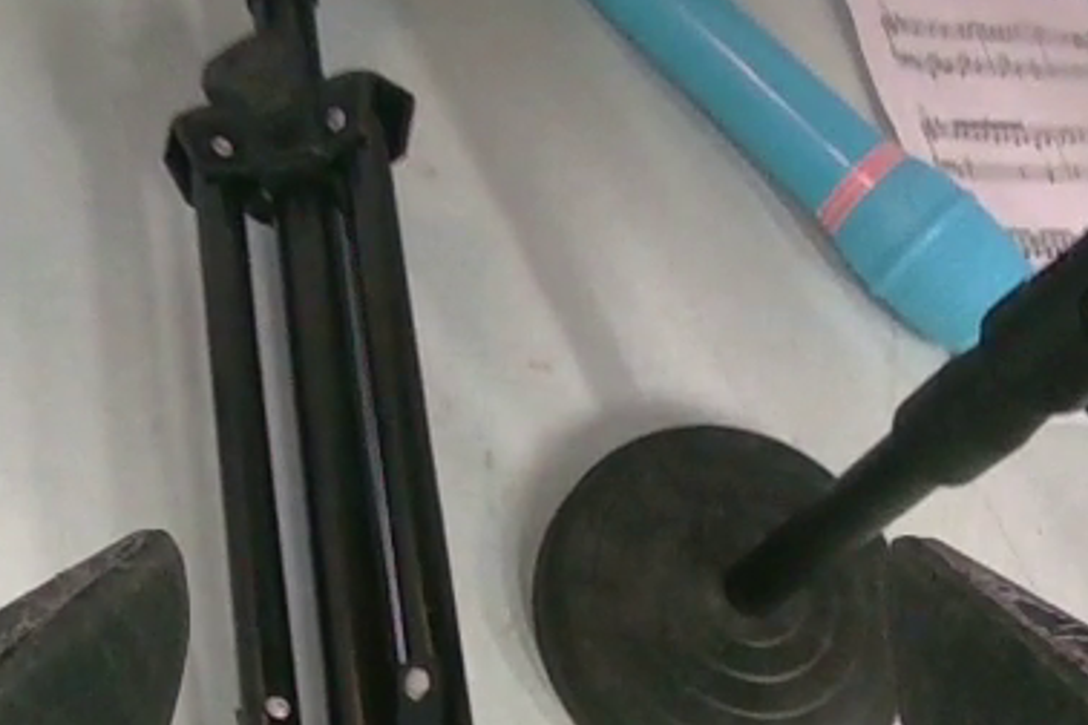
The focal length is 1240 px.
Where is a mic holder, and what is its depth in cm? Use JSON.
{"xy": [295, 139], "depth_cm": 32.3}
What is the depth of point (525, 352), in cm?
38.0
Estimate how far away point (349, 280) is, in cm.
32.0
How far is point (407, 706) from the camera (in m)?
0.27
